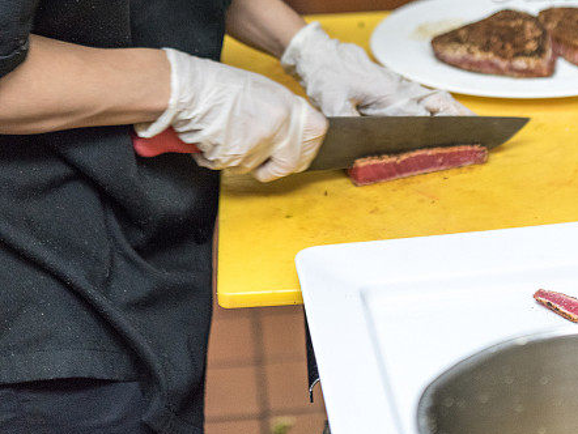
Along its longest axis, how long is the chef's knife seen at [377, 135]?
0.36 metres
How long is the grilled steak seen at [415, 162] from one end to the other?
0.13 metres
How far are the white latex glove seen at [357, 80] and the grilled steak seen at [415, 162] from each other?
0.15 metres
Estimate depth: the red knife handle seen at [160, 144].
1.51 metres
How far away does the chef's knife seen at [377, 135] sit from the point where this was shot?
1.57 metres
